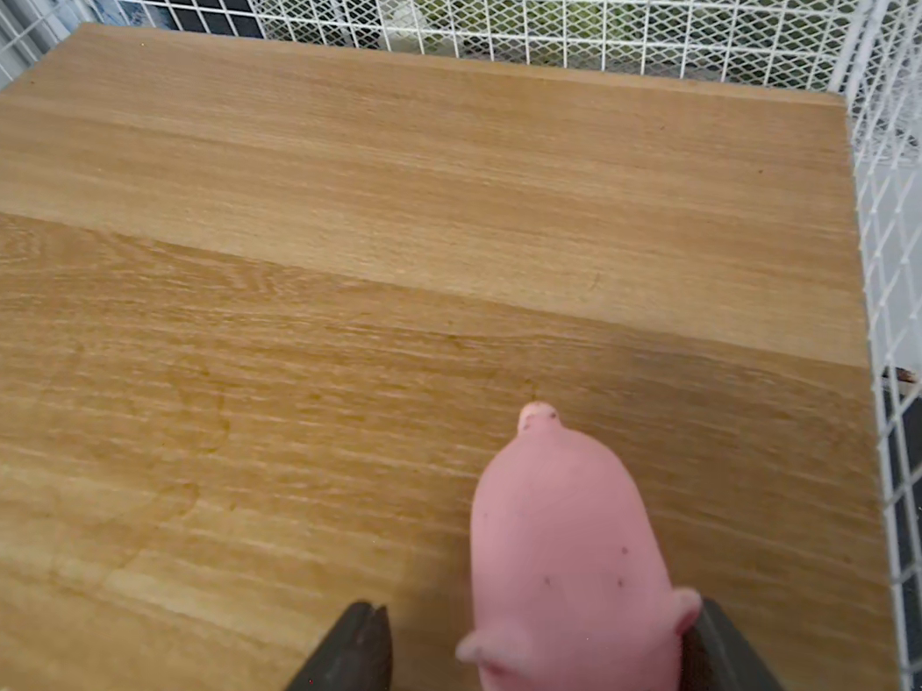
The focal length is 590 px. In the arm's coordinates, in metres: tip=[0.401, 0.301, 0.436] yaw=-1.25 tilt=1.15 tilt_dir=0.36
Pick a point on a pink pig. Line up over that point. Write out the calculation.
Pink pig: at (581, 612)
Spot straight below the gripper: (540, 628)
Gap right in the image ≈ 0.008 m
Gap up in the image ≈ -0.003 m
Image right, in the arm's axes = (cos(yaw), sin(yaw)) = (cos(-1.25), sin(-1.25)) = (0.315, -0.949)
Image up, in the arm's axes = (-sin(yaw), cos(yaw)) = (0.949, 0.315)
Move = gap right * image right + gap up * image up = 0.008 * (0.315, -0.949) + (-0.003) * (0.949, 0.315) = (0.000, -0.009) m
Goal = tip + move = (0.401, 0.301) + (0.000, -0.009) = (0.401, 0.292) m
Length of the move = sqrt(0.000^2 + (-0.009)^2) = 0.009 m
Lined up before the move (within 0.02 m)? 0.009 < 0.02, so yes
